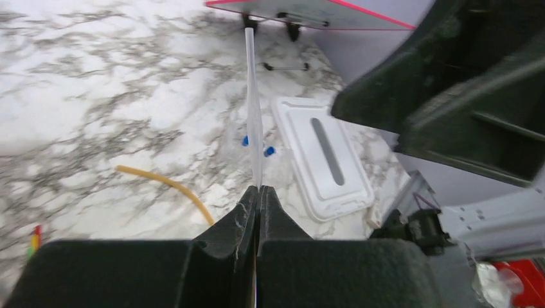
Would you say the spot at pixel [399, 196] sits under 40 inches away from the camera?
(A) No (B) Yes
B
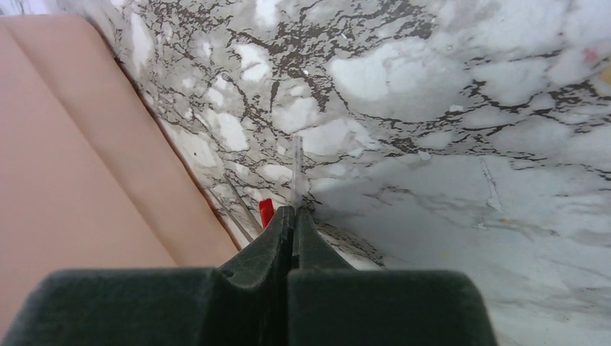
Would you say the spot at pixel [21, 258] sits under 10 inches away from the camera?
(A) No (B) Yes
B
